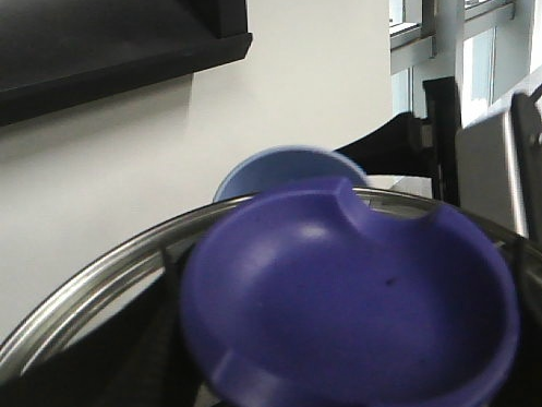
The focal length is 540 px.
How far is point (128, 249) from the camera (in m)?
0.161
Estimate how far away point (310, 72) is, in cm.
66.1
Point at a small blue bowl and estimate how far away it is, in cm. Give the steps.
Pixel: (325, 306)
Opposite edges: (181, 296), (515, 296)
Span in the image = 515 - 181 = 334 px
True span ≈ 5.1 cm
Depth = focal length × true span / span in the image = 540 × 5.1 / 334 = 8.2 cm
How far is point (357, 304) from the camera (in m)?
0.089
